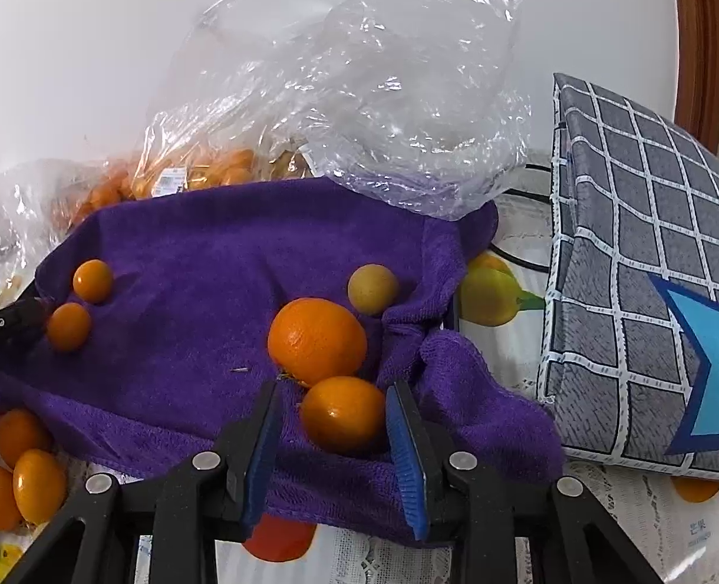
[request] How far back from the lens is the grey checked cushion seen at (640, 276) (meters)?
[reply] 0.169
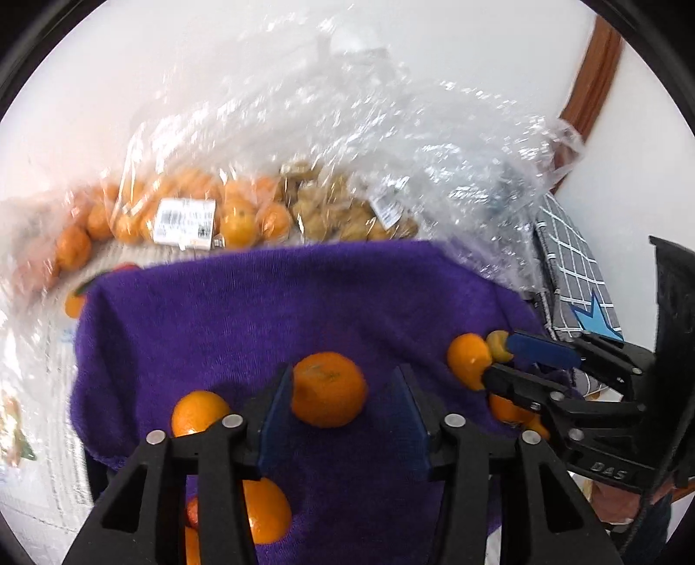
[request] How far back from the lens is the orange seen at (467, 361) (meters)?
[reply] 0.166
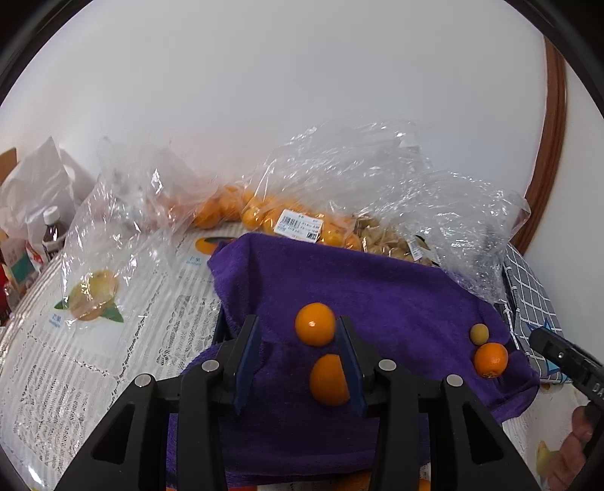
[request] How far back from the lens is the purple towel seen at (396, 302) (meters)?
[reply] 0.250
